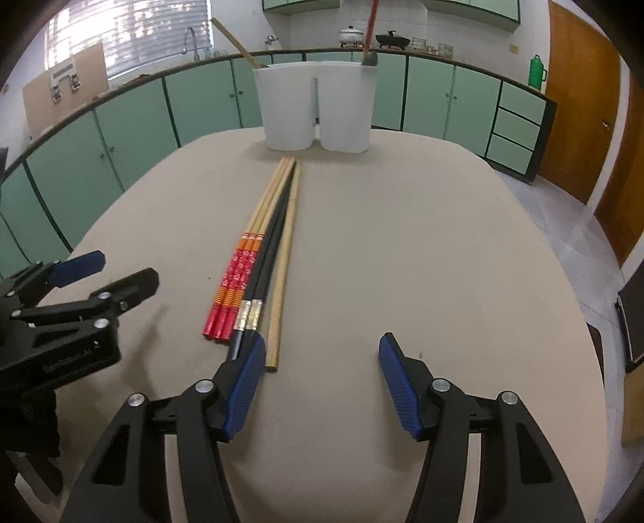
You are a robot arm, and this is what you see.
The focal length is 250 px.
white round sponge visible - 0
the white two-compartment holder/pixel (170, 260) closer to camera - pixel (170, 260)
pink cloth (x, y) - no pink cloth visible
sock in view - 0
